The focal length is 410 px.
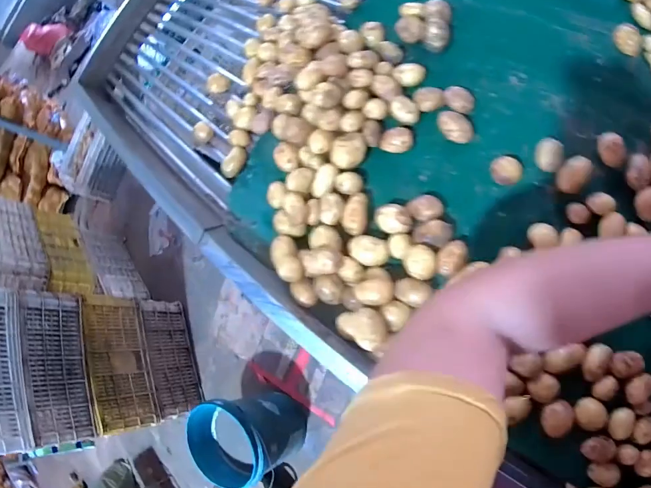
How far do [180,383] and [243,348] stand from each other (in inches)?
15.42

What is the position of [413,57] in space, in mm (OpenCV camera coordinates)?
(120, -284, 564)

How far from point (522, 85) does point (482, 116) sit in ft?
0.252

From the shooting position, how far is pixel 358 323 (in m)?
0.490

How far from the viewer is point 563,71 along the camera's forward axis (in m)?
0.475

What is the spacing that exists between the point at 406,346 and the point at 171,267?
1905mm

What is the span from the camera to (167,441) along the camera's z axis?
182.3cm

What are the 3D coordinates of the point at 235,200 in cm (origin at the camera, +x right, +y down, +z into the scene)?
(-15.1, -6.9, 66.1)

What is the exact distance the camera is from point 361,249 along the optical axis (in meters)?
0.533

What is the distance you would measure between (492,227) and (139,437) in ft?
7.297

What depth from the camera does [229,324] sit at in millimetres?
1639

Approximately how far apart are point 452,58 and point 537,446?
0.570m

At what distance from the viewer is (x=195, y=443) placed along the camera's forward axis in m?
1.253

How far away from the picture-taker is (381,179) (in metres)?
0.561

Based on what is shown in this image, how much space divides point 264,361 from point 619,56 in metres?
1.462

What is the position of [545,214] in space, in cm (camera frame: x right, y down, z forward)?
(28.0, -4.0, 47.1)

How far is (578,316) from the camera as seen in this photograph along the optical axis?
0.238 m

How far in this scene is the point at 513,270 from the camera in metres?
0.254
